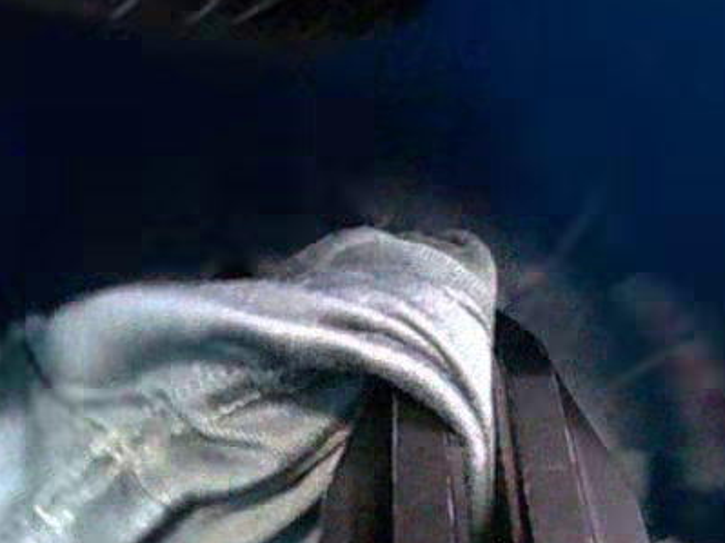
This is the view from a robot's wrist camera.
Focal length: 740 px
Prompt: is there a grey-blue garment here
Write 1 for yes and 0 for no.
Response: 1

